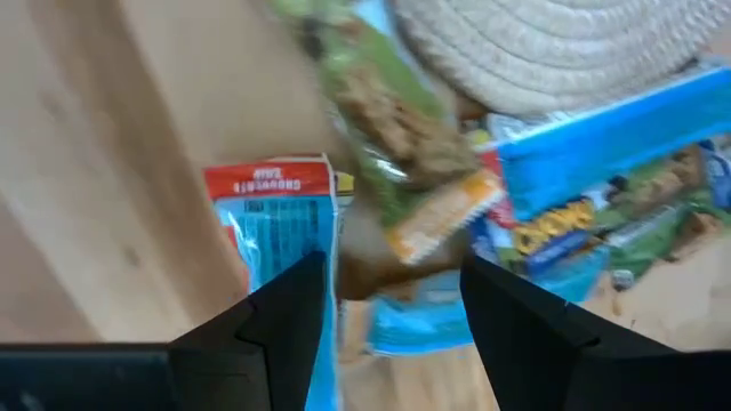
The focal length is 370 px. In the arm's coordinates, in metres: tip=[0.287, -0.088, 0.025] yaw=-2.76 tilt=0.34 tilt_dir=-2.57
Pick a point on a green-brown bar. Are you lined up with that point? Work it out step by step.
Green-brown bar: at (393, 114)
Spot straight below the gripper: (370, 239)
Gap right in the image ≈ -0.001 m
Gap up in the image ≈ 0.046 m
Image right, in the arm's axes = (cos(yaw), sin(yaw)) = (cos(-2.76), sin(-2.76)) = (-0.928, -0.372)
Image up, in the arm's axes = (-sin(yaw), cos(yaw)) = (0.372, -0.928)
Move = gap right × image right + gap up × image up = -0.001 × (-0.928, -0.372) + 0.046 × (0.372, -0.928) = (0.018, -0.042) m
New position = tip + move = (0.287, -0.088) + (0.018, -0.042) = (0.305, -0.130) m
Distance to move = √(0.018² + (-0.042)²) = 0.046 m
Lined up (within 0.02 m)? 0.046 ≥ 0.02, so no
